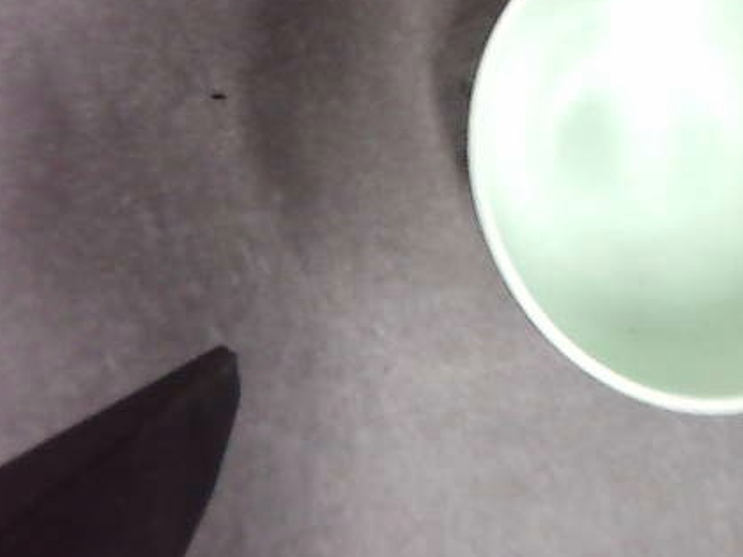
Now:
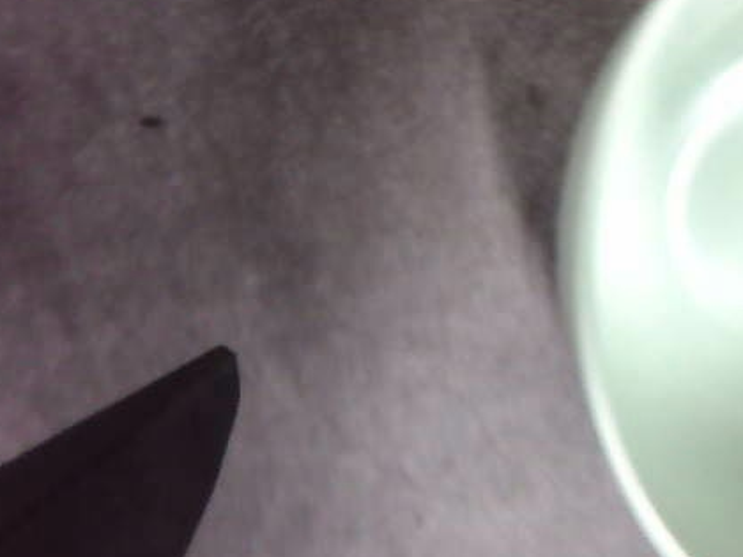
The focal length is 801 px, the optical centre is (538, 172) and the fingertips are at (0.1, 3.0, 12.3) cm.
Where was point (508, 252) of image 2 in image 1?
[447, 189]
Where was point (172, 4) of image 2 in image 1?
[233, 25]
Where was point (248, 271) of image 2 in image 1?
[275, 192]
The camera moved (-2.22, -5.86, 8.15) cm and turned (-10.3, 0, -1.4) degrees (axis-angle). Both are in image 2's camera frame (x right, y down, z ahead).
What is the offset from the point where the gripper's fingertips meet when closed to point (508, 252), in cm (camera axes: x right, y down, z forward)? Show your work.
Same point in image 1: (447, 189)
Lens distortion: small
With the camera's turn undone = (447, 189) rotated by (10.3, 0, 1.4) degrees = (447, 42)
Shift in y = 42 - 252 = -210 px
Pixels from centre = 42 - 172 = -130 px
Depth = (focal length * move down - pixels from centre * move ahead) / shift = (801 * (-5.86) - (-130) * 8.15) / (-210) = (-4693.86 - (-1059.5)) / (-210) = -3634.36 / (-210) = 17.3 cm
Right of the camera = (x - centre x) * depth / focal length = (508 - 538) * 17.3 / 801 = -0.6 cm
Down from the camera = (y - centre y) * depth / focal length = (252 - 172) * 17.3 / 801 = 1.7 cm
From the fingertips = (right, down, depth) - fingertips = (-0.6, 1.7, 17.3) - (0.1, 3.0, 12.3) = (-0.7, -1.3, 5.0) cm
Between the fingers? no
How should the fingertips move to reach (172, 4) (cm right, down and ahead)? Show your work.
Same point in image 1: (233, 25)
Lens distortion: small
With the camera's turn undone = (233, 25) rotated by (10.3, 0, 1.4) degrees = (223, -139)
Shift in y = -139 - 4 = -143 px
Pixels from centre = -139 - 172 = -311 px
Depth = (focal length * move down - pixels from centre * move ahead) / shift = (801 * (-5.86) - (-311) * 8.15) / (-143) = (-4693.86 - (-2534.65)) / (-143) = -2159.21 / (-143) = 15.1 cm
Right of the camera = (x - centre x) * depth / focal length = (172 - 538) * 15.1 / 801 = -6.9 cm
Down from the camera = (y - centre y) * depth / focal length = (4 - 172) * 15.1 / 801 = -3.2 cm
From the fingertips = (right, down, depth) - fingertips = (-6.9, -3.2, 15.1) - (0.1, 3.0, 12.3) = (-7.0, -6.2, 2.8) cm
Between the fingers? no
